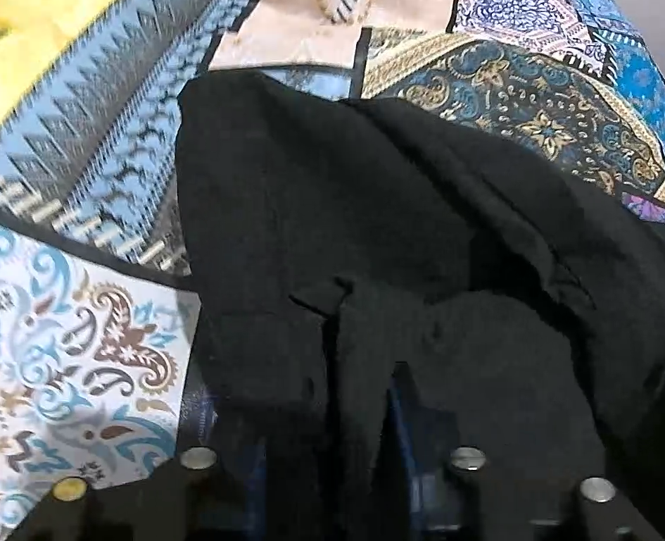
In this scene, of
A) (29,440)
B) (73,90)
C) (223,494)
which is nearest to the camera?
(223,494)

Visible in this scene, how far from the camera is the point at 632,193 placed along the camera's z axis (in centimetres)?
21.4

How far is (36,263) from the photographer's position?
13.9cm

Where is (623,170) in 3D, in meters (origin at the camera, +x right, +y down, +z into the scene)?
(0.182, -0.062, 0.221)

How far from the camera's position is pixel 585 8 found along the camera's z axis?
39.9 cm

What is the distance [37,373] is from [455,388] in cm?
14.0

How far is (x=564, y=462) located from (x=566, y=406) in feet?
0.066

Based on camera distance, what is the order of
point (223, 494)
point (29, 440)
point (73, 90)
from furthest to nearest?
1. point (73, 90)
2. point (29, 440)
3. point (223, 494)

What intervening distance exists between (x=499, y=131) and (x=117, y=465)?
246mm

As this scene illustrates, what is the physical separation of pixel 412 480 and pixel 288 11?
0.323 m

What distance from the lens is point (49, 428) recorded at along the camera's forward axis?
4.39 inches

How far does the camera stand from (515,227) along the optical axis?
12.7 cm

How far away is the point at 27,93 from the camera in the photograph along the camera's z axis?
16.4 cm

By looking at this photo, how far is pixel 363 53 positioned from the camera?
0.228 metres

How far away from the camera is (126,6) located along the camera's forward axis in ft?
0.713

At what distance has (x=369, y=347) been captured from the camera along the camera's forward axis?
0.124 m

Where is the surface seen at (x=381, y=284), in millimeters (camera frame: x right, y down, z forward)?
(16, 5, 139)

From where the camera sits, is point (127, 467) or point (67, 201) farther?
point (67, 201)

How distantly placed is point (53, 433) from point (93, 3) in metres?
0.247

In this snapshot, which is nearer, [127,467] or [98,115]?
[127,467]

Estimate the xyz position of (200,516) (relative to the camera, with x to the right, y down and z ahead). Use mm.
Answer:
(-23, 43, 65)

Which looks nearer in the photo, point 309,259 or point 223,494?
point 223,494
